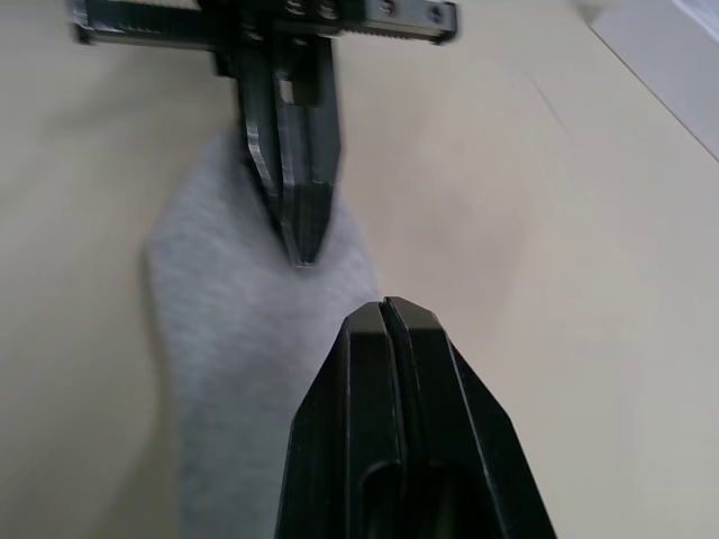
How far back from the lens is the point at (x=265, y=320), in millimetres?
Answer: 132 mm
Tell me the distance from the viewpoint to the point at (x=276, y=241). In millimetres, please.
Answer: 152 mm
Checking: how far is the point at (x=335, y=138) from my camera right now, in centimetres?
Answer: 15.6 cm
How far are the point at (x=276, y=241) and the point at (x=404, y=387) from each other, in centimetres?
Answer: 9.7 cm
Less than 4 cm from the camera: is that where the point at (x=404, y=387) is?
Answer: no
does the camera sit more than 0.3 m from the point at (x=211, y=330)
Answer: no
